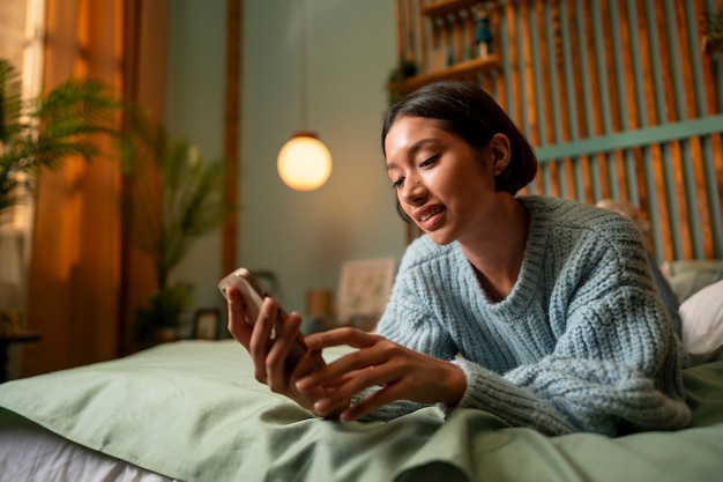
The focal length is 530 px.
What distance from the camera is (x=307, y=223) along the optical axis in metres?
3.37

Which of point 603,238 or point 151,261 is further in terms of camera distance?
point 151,261

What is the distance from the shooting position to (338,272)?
3199 mm

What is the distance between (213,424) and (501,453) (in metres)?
0.41

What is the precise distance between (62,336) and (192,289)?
0.74 meters

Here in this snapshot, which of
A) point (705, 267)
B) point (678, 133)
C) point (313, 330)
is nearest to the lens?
point (705, 267)

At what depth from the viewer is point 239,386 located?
87 centimetres

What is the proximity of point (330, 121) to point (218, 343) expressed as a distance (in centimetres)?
201

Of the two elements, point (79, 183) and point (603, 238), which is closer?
point (603, 238)

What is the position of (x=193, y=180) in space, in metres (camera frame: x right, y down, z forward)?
(-0.94, -0.33, 2.93)

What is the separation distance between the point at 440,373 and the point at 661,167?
208 cm

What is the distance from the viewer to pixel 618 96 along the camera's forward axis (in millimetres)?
2430

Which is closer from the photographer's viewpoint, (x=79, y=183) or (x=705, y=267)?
(x=705, y=267)

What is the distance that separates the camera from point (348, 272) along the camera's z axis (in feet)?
10.2

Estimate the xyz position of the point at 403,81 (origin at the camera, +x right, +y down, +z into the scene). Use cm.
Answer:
(23, -88, 290)

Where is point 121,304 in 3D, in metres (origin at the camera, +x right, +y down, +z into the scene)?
(-1.30, 0.34, 2.85)

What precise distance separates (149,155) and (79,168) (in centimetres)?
36

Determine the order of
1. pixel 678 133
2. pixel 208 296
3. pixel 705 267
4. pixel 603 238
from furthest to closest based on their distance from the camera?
pixel 208 296 → pixel 678 133 → pixel 705 267 → pixel 603 238

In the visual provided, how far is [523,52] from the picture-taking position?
2.69 meters

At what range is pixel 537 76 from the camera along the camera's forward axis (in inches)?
105

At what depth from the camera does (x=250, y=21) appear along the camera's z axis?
3.79m

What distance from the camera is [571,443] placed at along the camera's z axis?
58cm

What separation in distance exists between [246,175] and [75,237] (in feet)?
4.31
